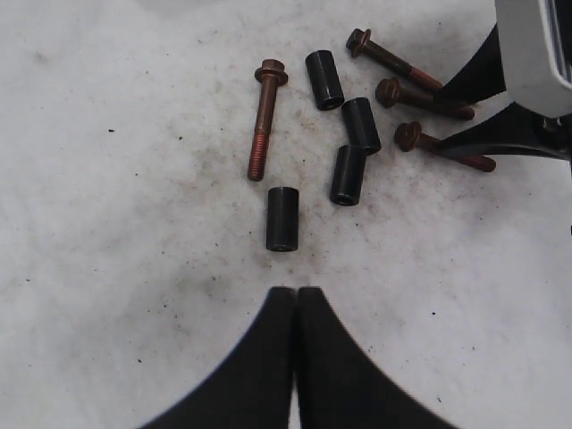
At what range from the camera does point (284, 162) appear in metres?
0.264

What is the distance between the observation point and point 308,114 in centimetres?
27.9

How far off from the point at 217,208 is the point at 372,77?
143 mm

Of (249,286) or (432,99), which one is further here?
(432,99)

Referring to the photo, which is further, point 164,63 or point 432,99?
point 432,99

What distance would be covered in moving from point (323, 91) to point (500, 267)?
0.527 ft

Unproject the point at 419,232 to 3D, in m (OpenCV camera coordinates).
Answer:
(0.083, 0.024, 0.278)

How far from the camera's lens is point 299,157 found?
26.8 centimetres

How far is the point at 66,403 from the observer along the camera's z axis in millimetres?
199

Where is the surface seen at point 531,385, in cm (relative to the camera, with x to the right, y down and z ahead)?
(14.8, 11.5, 26.9)

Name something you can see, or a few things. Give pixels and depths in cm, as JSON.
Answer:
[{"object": "white desk", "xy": [107, 268], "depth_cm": 21.9}, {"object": "black cylindrical sleeve", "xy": [286, 218], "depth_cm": 23.8}]

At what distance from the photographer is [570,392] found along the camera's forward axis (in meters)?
0.275

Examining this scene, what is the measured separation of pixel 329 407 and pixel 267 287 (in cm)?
17.6

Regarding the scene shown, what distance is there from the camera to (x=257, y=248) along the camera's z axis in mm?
244

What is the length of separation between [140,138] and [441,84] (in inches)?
8.03

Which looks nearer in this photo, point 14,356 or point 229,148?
point 14,356

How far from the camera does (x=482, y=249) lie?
11.31 inches

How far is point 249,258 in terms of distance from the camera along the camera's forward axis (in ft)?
0.793
